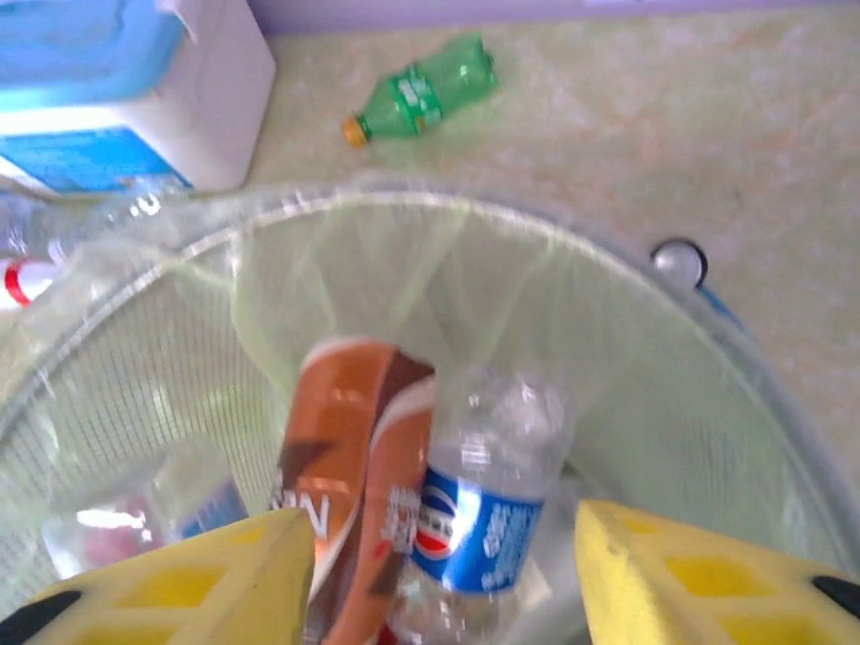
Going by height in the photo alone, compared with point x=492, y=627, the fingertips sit higher.
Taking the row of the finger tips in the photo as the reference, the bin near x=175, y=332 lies above it.
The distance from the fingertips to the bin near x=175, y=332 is 5.7 inches.
